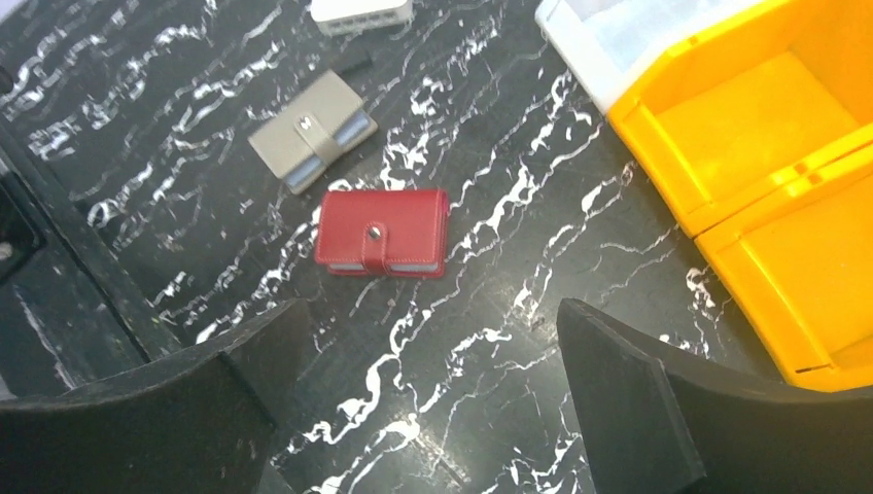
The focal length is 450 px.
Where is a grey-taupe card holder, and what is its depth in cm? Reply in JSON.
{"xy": [322, 126], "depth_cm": 40.2}
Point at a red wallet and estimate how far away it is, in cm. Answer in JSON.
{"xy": [380, 225], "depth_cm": 36.2}
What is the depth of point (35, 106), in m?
0.537
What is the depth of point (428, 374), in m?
0.358
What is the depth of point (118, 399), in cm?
6.9
